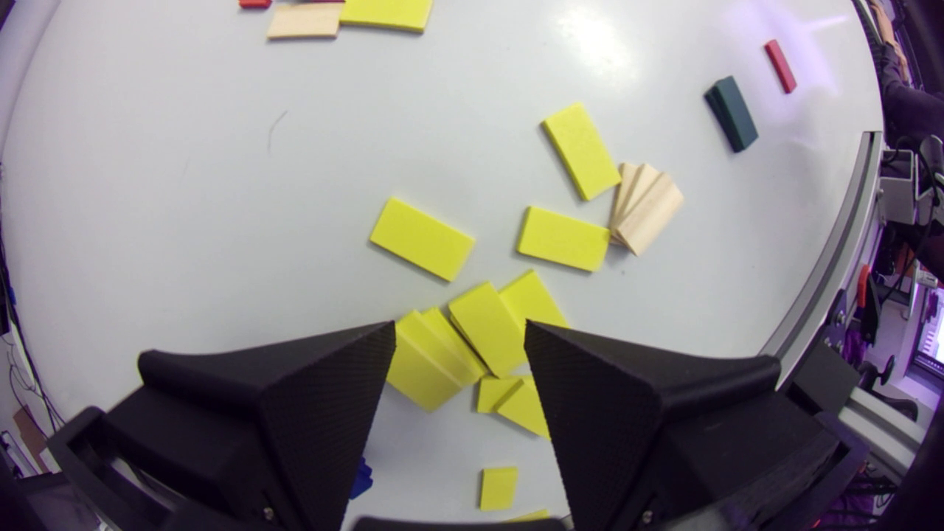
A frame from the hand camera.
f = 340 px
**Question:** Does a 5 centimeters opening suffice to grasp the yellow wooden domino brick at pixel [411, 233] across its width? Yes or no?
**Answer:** yes

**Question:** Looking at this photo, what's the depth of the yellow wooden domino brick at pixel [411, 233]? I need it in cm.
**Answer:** 14.3 centimeters

